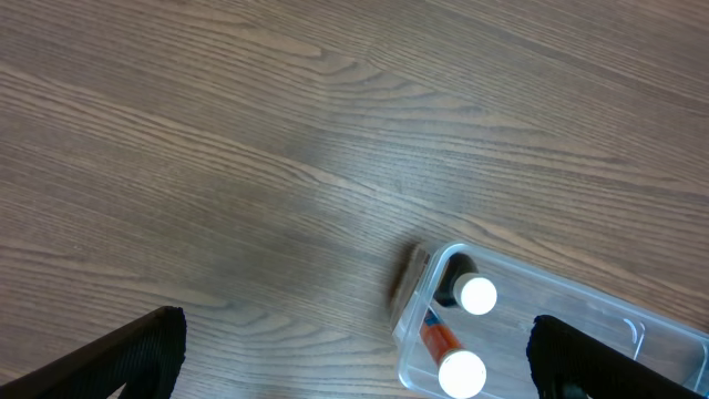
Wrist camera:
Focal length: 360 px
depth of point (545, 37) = 15.9 inches
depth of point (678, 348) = 16.9 inches
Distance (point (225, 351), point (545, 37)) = 19.4 inches
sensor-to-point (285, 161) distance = 14.8 inches
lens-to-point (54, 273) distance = 14.0 inches
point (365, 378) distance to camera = 15.3 inches
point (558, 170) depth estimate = 16.1 inches
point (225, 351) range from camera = 14.7 inches
